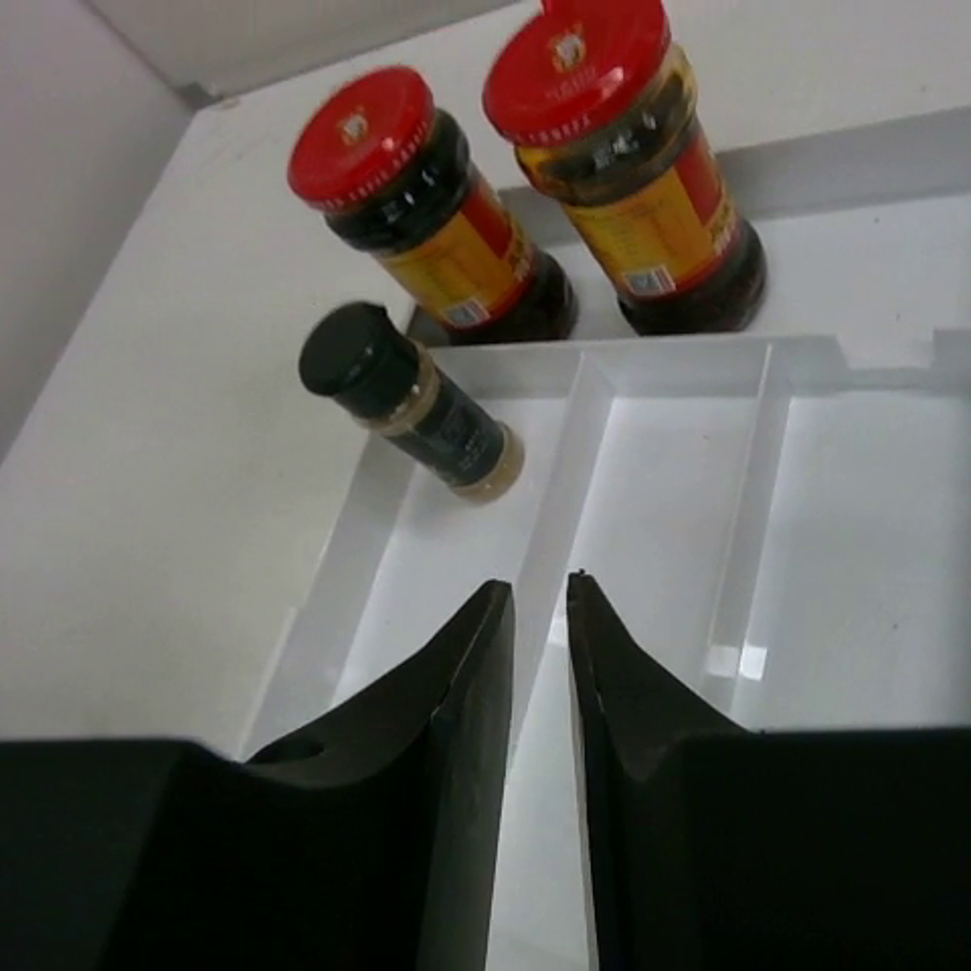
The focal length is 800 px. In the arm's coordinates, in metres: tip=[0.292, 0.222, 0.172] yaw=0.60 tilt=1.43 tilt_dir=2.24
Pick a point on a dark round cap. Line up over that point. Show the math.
Dark round cap: at (357, 363)
Spot straight below the gripper: (768, 758)
Gap right in the image: about -0.098 m
Gap up in the image: about 0.126 m
Image right, in the arm's axes = (cos(yaw), sin(yaw)) = (cos(0.60), sin(0.60)) = (0.825, 0.565)
Image up, in the arm's axes = (-sin(yaw), cos(yaw)) = (-0.565, 0.825)
Move = gap right * image right + gap up * image up = -0.098 * (0.825, 0.565) + 0.126 * (-0.565, 0.825) = (-0.152, 0.049) m
Goal = tip + move = (0.292, 0.222) + (-0.152, 0.049) = (0.140, 0.271) m
Distance to move = sqrt((-0.152)^2 + 0.049^2) = 0.160 m
Lined up already (within 0.02 m)? 0.160 >= 0.02, so no
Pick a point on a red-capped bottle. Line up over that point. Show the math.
Red-capped bottle: at (381, 160)
Spot straight below the gripper: (768, 758)
Gap right in the image: about -0.073 m
Gap up in the image: about 0.189 m
Image right, in the arm's axes = (cos(yaw), sin(yaw)) = (cos(0.60), sin(0.60)) = (0.825, 0.565)
Image up, in the arm's axes = (-sin(yaw), cos(yaw)) = (-0.565, 0.825)
Move = gap right * image right + gap up * image up = -0.073 * (0.825, 0.565) + 0.189 * (-0.565, 0.825) = (-0.167, 0.115) m
Goal = tip + move = (0.292, 0.222) + (-0.167, 0.115) = (0.125, 0.337) m
Distance to move = sqrt((-0.167)^2 + 0.115^2) = 0.203 m
Lined up already (within 0.02 m)? 0.203 >= 0.02, so no
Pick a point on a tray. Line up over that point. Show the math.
Tray: at (779, 490)
Spot straight below the gripper: (768, 758)
Gap right in the image: about 0.019 m
Gap up in the image: about 0.096 m
Image right, in the arm's axes = (cos(yaw), sin(yaw)) = (cos(0.60), sin(0.60)) = (0.825, 0.565)
Image up, in the arm's axes = (-sin(yaw), cos(yaw)) = (-0.565, 0.825)
Move = gap right * image right + gap up * image up = 0.019 * (0.825, 0.565) + 0.096 * (-0.565, 0.825) = (-0.039, 0.090) m
Goal = tip + move = (0.292, 0.222) + (-0.039, 0.090) = (0.253, 0.312) m
Distance to move = sqrt((-0.039)^2 + 0.090^2) = 0.098 m
Lined up already (within 0.02 m)? 0.098 >= 0.02, so no
